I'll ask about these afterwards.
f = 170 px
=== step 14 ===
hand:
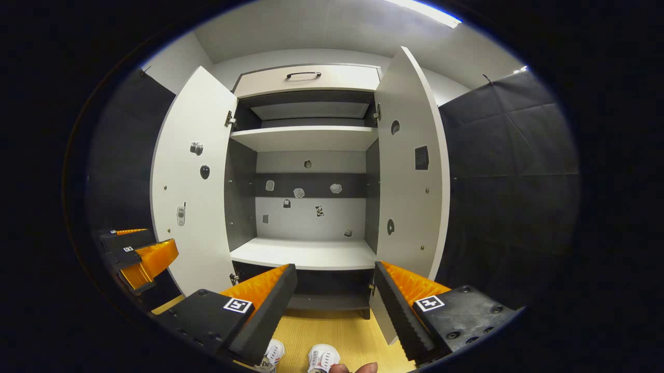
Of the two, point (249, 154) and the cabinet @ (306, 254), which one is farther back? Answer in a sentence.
That's point (249, 154).
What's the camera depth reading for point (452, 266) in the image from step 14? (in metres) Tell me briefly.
About 0.774 metres from the camera.
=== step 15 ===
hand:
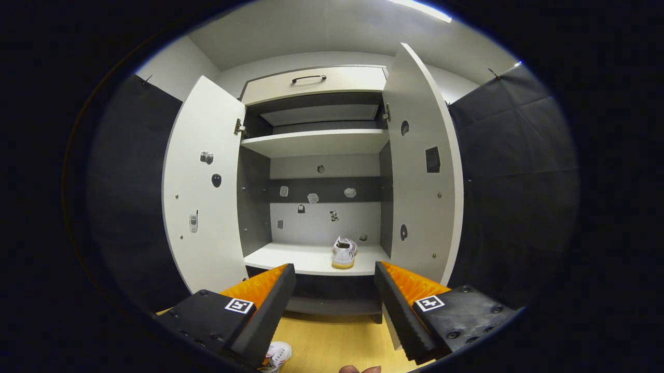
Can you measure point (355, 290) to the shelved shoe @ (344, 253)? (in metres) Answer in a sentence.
That's roughly 0.252 metres.
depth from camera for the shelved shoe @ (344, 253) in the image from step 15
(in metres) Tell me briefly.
0.478 metres or so.
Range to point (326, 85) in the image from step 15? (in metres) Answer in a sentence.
It's about 0.444 metres away.
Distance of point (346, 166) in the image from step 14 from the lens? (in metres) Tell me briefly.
About 0.720 metres.
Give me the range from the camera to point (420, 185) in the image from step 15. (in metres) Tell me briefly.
Roughly 0.256 metres.
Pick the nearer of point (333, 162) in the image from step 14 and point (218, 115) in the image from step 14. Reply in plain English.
Point (218, 115) in the image from step 14, by the look of it.
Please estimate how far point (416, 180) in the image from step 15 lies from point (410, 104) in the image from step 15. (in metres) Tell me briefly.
roughly 0.166 metres
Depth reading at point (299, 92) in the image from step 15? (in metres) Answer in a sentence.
It's 0.450 metres away.
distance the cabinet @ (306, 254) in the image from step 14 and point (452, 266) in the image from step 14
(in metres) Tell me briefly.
About 0.966 metres apart.
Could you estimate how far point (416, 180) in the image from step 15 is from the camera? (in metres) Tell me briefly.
Roughly 0.269 metres from the viewpoint.
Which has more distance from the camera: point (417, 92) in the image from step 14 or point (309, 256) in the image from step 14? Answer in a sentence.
My answer is point (309, 256) in the image from step 14.
